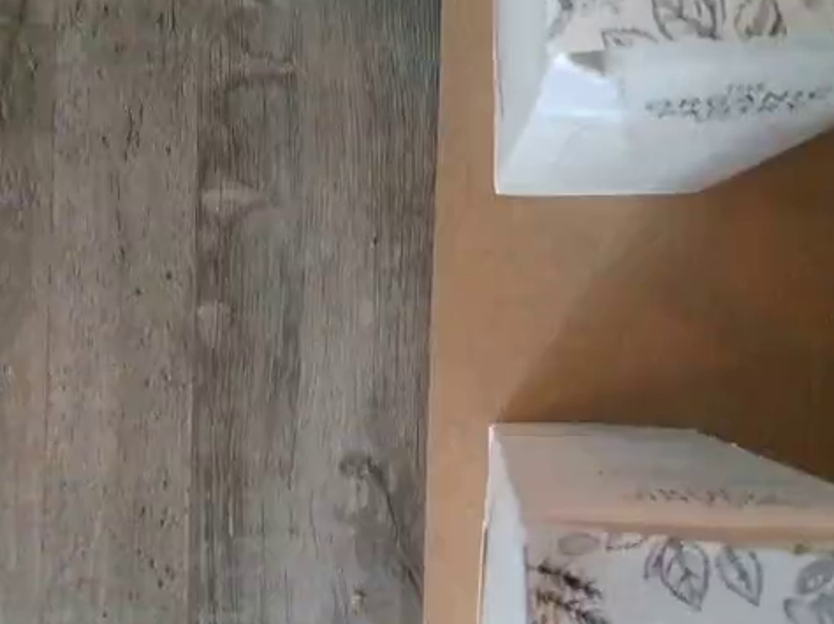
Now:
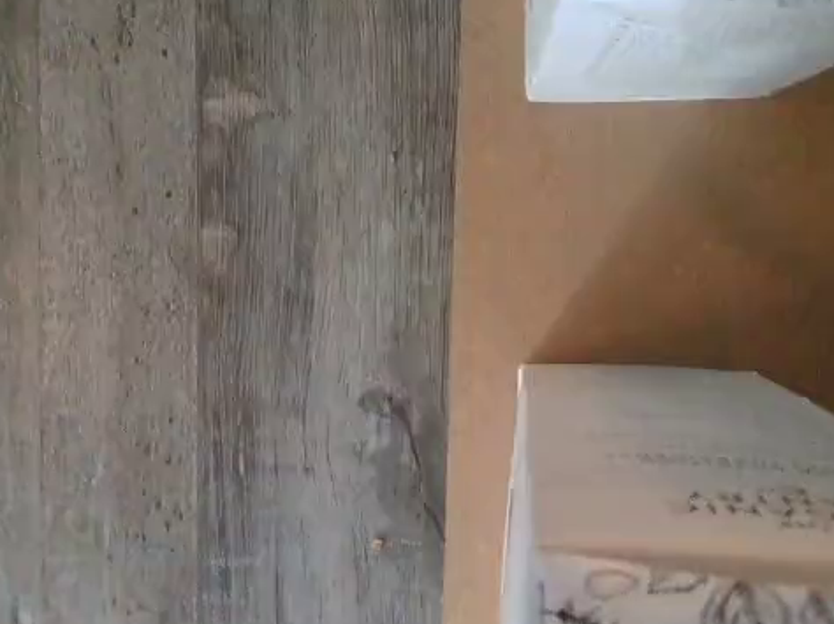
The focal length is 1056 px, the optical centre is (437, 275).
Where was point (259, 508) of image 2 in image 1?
[246, 566]
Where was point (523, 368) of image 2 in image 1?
[493, 426]
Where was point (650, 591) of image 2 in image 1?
[607, 548]
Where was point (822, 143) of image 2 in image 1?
[746, 230]
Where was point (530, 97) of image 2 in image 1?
[498, 191]
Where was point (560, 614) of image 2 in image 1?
[540, 569]
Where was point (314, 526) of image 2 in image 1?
[297, 582]
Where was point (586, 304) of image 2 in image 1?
[548, 370]
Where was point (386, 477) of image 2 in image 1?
[364, 535]
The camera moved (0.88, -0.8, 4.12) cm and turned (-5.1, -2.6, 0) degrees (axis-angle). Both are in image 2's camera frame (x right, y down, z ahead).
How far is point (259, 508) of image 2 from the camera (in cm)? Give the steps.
Match in image 1: (246, 566)
Lens distortion: small
Corrected for the turn = (246, 566) rotated by (5.1, 2.6, 0) degrees = (298, 465)
Parallax in y = 465 - 508 = -43 px
Pixels from centre = 465 - 275 = 190 px
Depth = (focal length × move down - pixels from centre × move ahead) / parallax = (1056 × (-0.8) - 190 × 4.12) / (-43) = (-844.8 - 782.8) / (-43) = -1627.6 / (-43) = 37.9 cm
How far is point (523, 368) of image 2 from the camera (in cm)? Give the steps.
Match in image 1: (493, 426)
Lens distortion: small
Corrected for the turn = (493, 426) rotated by (5.1, 2.6, 0) degrees = (541, 331)
Parallax in y = 331 - 368 = -37 px
Pixels from centre = 331 - 275 = 56 px
Depth = (focal length × move down - pixels from centre × move ahead) / parallax = (1056 × (-0.8) - 56 × 4.12) / (-37) = (-844.8 - 230.72) / (-37) = -1075.52 / (-37) = 29.1 cm
